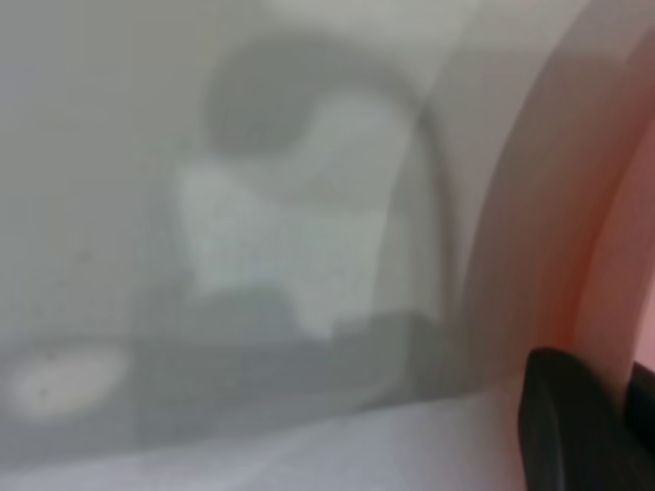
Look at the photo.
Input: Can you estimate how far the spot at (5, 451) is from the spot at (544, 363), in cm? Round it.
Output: 9 centimeters.
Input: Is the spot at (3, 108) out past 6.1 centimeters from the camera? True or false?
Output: True.
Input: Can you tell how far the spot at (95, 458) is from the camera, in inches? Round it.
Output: 4 inches.
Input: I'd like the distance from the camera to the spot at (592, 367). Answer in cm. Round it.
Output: 11 centimeters.
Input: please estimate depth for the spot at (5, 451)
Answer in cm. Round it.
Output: 10 centimeters.
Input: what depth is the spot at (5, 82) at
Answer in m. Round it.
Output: 0.09 meters.
